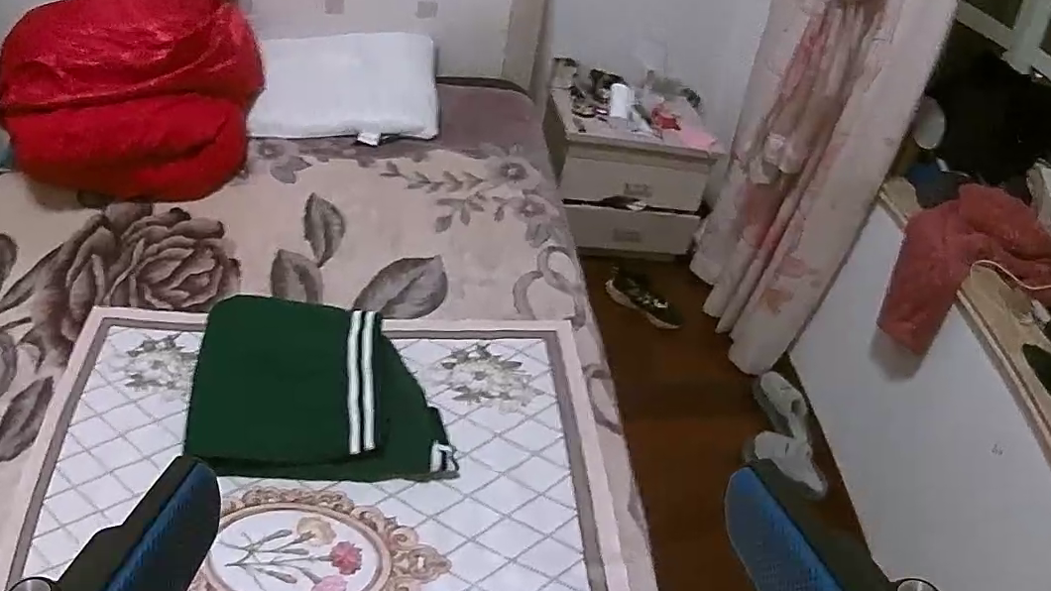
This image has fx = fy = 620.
- Does the left half of the photo contain more or less of the red garment at (131, 81) than the right half?
- More
- Suppose a robot must pull the red garment at (131, 81), not push it, so it ends up further off-centre in the image. Which side of the red garment at (131, 81) should the gripper hold, right or left?
- Left
